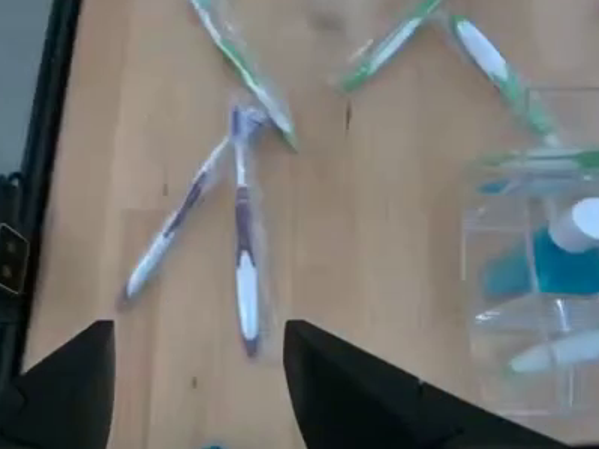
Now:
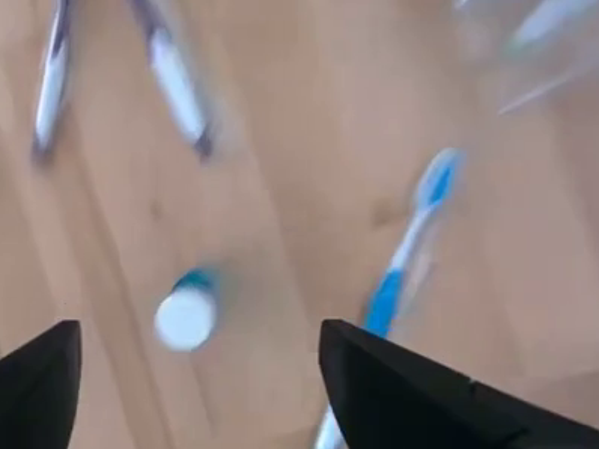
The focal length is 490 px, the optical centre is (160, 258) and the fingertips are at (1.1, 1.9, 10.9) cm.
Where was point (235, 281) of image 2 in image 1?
out of view
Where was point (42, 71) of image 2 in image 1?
[151, 243]
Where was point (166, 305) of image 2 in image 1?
out of view
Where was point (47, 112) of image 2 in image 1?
[143, 271]
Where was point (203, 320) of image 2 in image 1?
out of view
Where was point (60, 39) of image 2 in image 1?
[173, 228]
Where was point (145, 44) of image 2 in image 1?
[235, 257]
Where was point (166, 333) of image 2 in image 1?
out of view
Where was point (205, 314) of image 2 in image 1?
out of view
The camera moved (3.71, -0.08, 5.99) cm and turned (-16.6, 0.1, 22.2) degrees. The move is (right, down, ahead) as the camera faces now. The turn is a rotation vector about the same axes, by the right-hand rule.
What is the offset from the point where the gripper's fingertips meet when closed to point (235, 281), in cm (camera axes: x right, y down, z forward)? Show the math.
Match in image 1: out of view, so can't triangulate
Estimated depth ≈ 27.5 cm
Right of the camera = (x - centre x) · depth / focal length = (235 - 160) · 27.5 / 490 = 4.2 cm
Down from the camera = (y - centre y) · depth / focal length = (281 - 258) · 27.5 / 490 = 1.3 cm
Offset = (right, down, depth) - fingertips = (4.2, 1.3, 27.5) - (1.1, 1.9, 10.9) = (3.1, -0.6, 16.6) cm
Between the fingers? no
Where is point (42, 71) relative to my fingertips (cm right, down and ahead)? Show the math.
Match in image 1: (151, 243)
Lens distortion: small
Corrected for the turn = (151, 243) rotated by (16.6, -0.1, -22.2) degrees = (116, 104)
Disparity in x = 116 - 42 = 74 px
Pixels from centre = 116 - 160 = -44 px
Depth = (focal length · move right - pixels from centre · move ahead) / disparity = (490 · 3.71 - (-44) · 5.99) / 74 = (1817.9 - (-263.56)) / 74 = 2081.46 / 74 = 28.1 cm
Right of the camera = (x - centre x) · depth / focal length = (42 - 160) · 28.1 / 490 = -6.8 cm
Down from the camera = (y - centre y) · depth / focal length = (71 - 258) · 28.1 / 490 = -10.7 cm
Offset = (right, down, depth) - fingertips = (-6.8, -10.7, 28.1) - (1.1, 1.9, 10.9) = (-7.9, -12.6, 17.2) cm
Between the fingers? no
